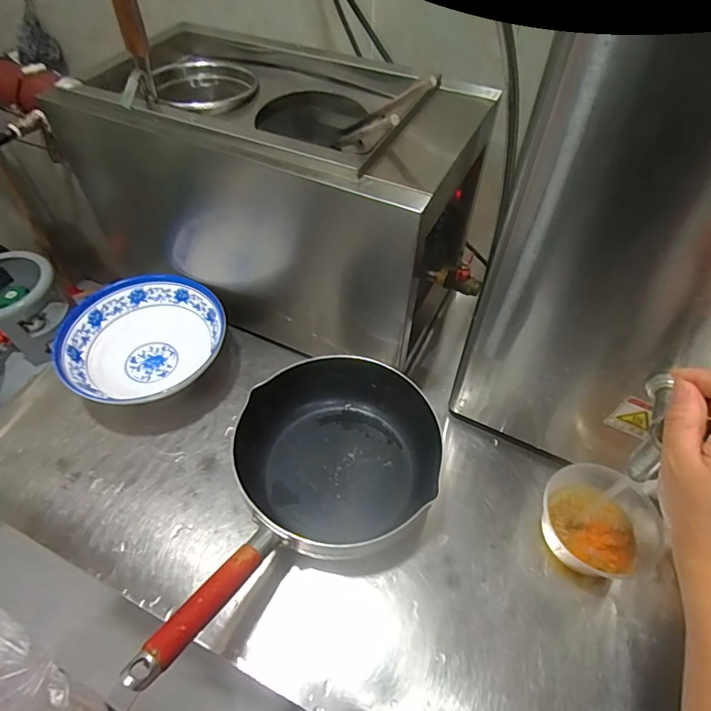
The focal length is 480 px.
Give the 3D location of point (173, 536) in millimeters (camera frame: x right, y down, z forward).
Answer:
(-196, 195, 514)

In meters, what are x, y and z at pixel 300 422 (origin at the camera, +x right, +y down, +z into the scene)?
(-0.068, 0.083, 0.592)

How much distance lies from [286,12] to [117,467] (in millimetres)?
751

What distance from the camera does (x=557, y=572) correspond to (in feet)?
1.67

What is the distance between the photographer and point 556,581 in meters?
0.50

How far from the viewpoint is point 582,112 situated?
1.911 feet

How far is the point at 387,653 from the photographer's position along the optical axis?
17.87 inches

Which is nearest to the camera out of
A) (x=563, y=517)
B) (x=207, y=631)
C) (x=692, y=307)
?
(x=207, y=631)

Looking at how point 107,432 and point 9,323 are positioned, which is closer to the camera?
point 107,432

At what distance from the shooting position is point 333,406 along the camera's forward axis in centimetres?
60.7

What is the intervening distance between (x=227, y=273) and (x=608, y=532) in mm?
606

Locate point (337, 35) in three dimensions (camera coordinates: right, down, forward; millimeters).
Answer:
(-30, -537, 801)

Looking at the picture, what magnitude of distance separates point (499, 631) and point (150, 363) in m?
0.51

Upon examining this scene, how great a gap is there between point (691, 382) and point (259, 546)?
364mm

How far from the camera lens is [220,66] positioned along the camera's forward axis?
0.58 m

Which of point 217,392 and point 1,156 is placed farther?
point 1,156

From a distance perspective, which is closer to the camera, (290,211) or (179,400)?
(179,400)

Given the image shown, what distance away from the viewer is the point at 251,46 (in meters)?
0.61

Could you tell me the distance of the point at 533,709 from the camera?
42.6 cm

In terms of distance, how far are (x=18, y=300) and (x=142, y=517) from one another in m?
0.61

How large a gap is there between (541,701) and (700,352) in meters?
0.48

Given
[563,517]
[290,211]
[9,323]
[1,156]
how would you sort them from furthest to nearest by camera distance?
[1,156]
[9,323]
[290,211]
[563,517]

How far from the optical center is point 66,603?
1.10 metres
